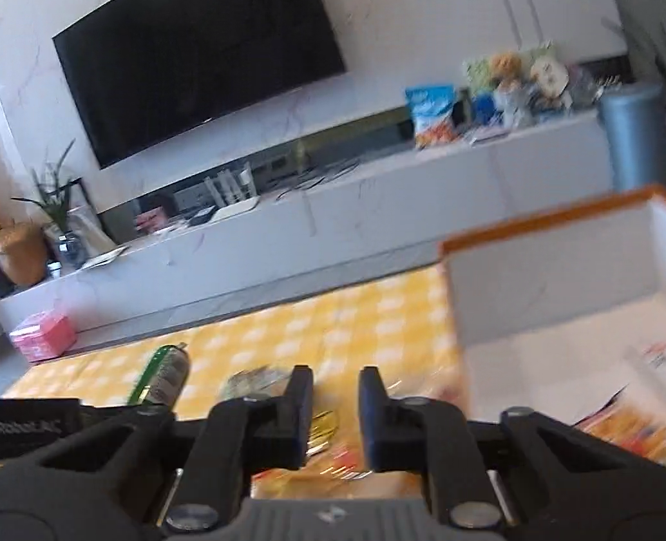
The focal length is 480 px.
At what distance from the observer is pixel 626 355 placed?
1.096 feet

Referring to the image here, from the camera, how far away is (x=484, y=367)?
393mm

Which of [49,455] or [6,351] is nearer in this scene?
[49,455]

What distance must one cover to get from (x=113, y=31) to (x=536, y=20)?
1.702 m

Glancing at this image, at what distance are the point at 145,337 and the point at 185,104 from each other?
0.956m

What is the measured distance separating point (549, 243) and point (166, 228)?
6.182ft

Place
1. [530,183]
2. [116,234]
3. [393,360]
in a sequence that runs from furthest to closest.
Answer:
[116,234], [530,183], [393,360]

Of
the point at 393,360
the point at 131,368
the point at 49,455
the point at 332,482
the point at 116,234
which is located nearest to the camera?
the point at 49,455

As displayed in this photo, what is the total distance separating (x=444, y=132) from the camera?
1.728m

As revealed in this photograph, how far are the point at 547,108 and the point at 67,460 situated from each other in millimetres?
1840

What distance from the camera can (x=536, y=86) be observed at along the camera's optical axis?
5.180 ft

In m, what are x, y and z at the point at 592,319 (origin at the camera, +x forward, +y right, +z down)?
(0.390, 0.233, 0.045)

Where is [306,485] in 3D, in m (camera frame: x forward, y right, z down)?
(0.313, -0.019, 0.150)

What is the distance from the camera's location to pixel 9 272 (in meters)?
2.077

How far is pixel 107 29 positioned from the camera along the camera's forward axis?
1685 millimetres

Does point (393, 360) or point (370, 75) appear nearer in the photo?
point (393, 360)

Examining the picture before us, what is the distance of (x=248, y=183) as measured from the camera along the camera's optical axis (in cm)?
192.2

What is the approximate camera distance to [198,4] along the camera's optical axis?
1612 mm

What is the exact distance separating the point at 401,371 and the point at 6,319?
2581mm

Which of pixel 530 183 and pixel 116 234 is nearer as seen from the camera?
pixel 530 183

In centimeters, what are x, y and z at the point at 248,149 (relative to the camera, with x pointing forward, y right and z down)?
(193.2, -35.0, -49.6)

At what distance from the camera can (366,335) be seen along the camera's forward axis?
20.31 inches

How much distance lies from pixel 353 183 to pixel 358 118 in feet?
1.067
